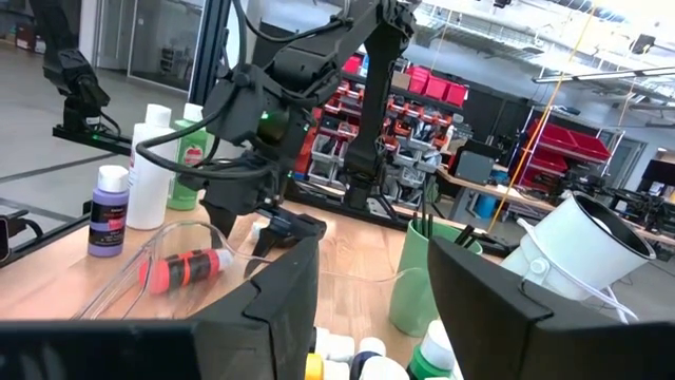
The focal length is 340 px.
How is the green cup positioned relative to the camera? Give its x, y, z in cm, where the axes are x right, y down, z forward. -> [8.4, 13.5, 38.6]
